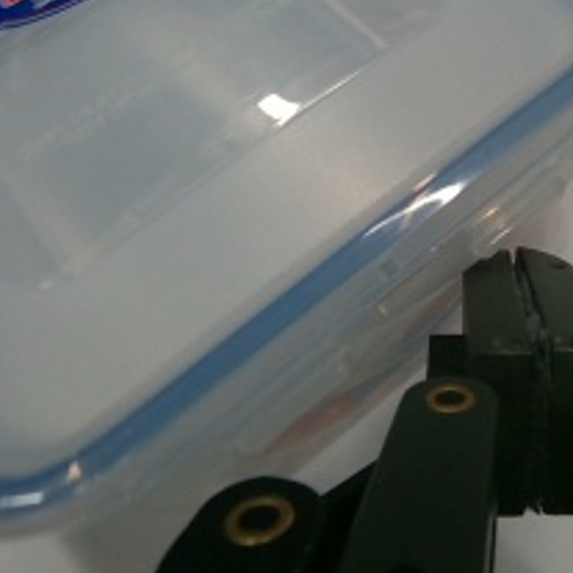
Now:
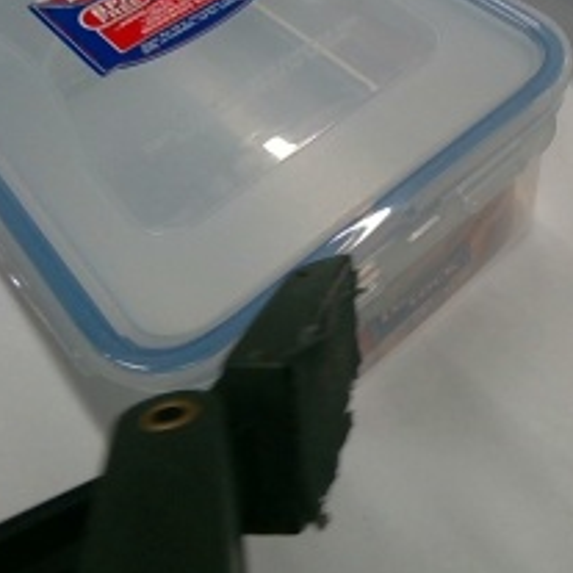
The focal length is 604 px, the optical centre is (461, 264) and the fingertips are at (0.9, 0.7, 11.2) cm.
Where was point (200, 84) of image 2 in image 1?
[145, 34]
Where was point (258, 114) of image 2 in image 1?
[229, 73]
